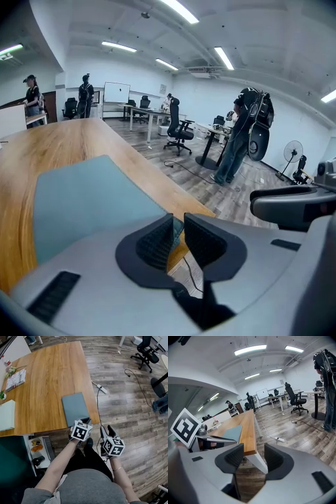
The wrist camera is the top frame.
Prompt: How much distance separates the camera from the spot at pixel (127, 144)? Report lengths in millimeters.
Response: 307 mm

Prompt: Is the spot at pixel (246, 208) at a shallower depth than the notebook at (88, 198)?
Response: Nope

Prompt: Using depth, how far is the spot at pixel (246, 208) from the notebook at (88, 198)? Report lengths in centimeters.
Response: 162.4 cm

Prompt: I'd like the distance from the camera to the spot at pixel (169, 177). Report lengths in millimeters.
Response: 1424 mm

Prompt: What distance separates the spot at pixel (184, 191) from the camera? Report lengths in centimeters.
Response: 17.5 cm

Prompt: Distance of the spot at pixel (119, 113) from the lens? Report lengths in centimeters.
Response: 423.4 cm

